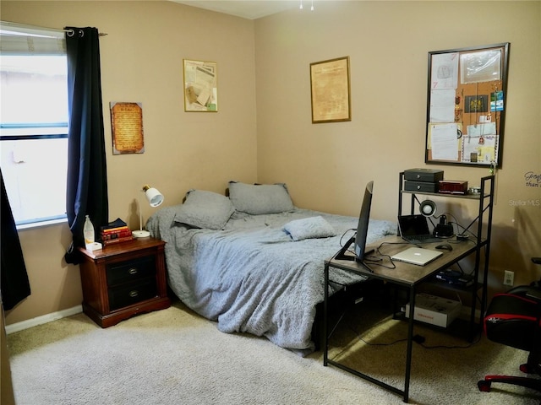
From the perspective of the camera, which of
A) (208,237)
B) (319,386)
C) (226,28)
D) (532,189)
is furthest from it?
(226,28)

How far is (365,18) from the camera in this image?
344 cm

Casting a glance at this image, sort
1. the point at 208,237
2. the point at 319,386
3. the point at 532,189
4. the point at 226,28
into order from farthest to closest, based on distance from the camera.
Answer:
the point at 226,28, the point at 208,237, the point at 532,189, the point at 319,386

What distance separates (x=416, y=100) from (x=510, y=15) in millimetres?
803

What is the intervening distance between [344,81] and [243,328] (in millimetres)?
2245

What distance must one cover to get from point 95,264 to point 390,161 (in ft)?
7.98

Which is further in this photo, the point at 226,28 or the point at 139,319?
the point at 226,28

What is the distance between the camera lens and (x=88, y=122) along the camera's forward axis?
10.2 ft

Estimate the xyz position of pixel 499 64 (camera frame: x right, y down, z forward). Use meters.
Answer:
(1.53, -0.93, 2.79)

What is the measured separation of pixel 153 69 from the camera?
3.60m

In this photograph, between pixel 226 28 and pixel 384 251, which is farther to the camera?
pixel 226 28

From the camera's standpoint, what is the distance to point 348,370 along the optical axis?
7.88 feet

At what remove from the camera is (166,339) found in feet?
9.45

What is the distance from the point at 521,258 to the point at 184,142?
2888 millimetres

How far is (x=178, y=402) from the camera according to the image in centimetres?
221

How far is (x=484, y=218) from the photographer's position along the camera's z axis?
119 inches

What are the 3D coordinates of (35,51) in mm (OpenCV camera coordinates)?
(-1659, -1073, 2947)

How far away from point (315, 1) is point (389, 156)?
1540 mm

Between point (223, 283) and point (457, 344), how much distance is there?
1628 mm

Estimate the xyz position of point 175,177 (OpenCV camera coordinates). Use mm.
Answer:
(-880, -231, 3855)

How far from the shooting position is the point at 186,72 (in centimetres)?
383

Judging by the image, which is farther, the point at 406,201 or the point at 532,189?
the point at 406,201

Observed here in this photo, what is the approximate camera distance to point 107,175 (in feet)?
11.2
